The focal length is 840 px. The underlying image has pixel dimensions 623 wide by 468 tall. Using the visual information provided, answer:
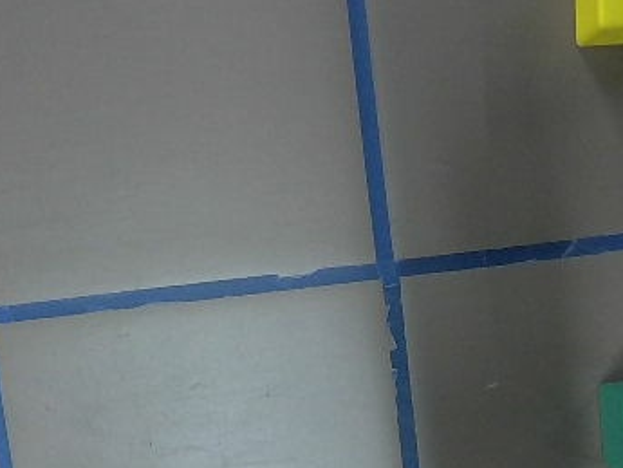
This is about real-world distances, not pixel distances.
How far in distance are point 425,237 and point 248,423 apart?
15.1 centimetres

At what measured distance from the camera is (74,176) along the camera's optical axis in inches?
19.26

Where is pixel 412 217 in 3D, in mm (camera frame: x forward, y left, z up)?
(478, -58, 9)

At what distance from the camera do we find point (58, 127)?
0.49 metres

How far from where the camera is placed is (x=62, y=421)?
0.49 meters

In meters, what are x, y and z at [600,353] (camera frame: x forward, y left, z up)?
(0.473, -0.167, -0.069)

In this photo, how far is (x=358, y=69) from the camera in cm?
47.7

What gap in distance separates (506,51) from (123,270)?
25.0cm

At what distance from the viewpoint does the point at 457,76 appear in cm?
47.4

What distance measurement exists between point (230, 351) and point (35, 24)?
21.4 cm

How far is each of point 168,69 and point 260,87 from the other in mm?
53

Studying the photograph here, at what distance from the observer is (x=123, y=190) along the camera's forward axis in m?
0.49

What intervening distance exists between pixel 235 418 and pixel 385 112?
197 mm

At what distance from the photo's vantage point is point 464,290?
1.566ft

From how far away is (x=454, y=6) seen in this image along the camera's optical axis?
472 millimetres

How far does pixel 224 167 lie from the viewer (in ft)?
1.59

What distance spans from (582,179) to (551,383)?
4.66 inches

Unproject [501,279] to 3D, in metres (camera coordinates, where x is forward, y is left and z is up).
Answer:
(0.476, -0.109, -0.026)
